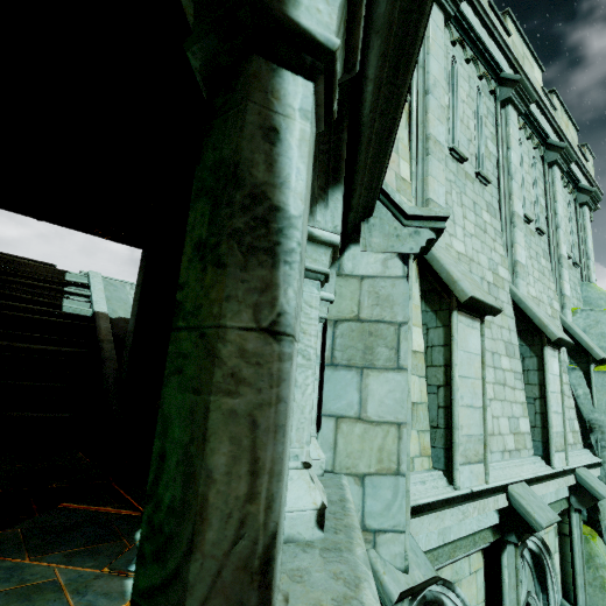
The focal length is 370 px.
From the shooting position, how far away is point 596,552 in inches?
299

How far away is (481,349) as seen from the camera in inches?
205

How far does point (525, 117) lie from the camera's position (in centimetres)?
993

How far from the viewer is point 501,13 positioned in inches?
379

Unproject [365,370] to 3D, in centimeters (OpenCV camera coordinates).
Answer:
(55, 60, 331)

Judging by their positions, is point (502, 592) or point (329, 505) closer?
point (329, 505)

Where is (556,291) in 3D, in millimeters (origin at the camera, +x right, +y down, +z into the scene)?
(6615, -280, 9931)

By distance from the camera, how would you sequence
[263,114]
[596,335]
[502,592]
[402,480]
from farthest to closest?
[596,335] → [502,592] → [402,480] → [263,114]

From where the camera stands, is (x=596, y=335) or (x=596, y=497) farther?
(x=596, y=335)

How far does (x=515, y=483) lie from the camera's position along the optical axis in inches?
210

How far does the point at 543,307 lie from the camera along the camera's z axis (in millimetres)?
8927

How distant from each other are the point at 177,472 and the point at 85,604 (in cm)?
237

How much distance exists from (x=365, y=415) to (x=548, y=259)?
9.25 metres

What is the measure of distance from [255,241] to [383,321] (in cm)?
291

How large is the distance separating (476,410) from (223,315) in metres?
5.11

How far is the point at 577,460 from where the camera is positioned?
297 inches

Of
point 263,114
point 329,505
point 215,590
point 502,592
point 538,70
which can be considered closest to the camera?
point 215,590

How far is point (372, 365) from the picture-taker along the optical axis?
3321 millimetres

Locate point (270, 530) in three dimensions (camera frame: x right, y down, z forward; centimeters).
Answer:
(-5, 35, 56)

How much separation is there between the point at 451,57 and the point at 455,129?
1585mm

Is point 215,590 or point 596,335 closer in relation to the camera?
point 215,590

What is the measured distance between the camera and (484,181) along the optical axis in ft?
25.2

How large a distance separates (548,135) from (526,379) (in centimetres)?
758
